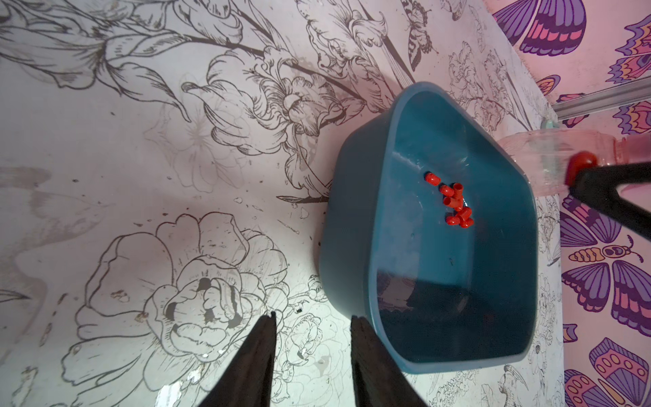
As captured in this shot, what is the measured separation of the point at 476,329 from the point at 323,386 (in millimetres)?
160

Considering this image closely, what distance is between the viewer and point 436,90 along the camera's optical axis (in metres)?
0.150

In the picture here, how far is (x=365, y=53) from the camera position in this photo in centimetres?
21.5

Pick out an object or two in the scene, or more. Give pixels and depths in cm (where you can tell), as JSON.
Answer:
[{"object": "single sleeve", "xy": [582, 164], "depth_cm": 26.3}, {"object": "pink butterfly wall", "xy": [598, 282]}, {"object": "dark teal storage box", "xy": [347, 218]}, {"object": "white table", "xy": [141, 176], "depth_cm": 11.9}, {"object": "clear plastic bottle", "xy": [542, 158]}]

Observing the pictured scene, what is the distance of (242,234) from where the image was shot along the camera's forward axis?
0.473ft

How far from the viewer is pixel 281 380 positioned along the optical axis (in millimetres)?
152

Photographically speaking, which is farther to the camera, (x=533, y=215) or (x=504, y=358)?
(x=533, y=215)

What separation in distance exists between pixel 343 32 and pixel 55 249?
235 millimetres

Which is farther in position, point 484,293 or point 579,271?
point 579,271

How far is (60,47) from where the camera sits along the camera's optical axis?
4.18 inches

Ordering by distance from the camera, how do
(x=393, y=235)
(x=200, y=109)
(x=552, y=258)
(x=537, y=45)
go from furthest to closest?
1. (x=552, y=258)
2. (x=537, y=45)
3. (x=393, y=235)
4. (x=200, y=109)

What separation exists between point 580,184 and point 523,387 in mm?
318

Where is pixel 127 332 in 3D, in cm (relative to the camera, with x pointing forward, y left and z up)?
(11.2, 9.1, -6.1)

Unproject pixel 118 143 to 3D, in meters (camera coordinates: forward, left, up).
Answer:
(0.115, 0.099, 0.027)

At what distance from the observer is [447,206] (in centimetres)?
26.1

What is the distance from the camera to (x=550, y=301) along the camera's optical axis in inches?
18.51

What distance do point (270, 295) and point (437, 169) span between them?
21.1cm

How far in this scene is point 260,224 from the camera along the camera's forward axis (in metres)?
0.150
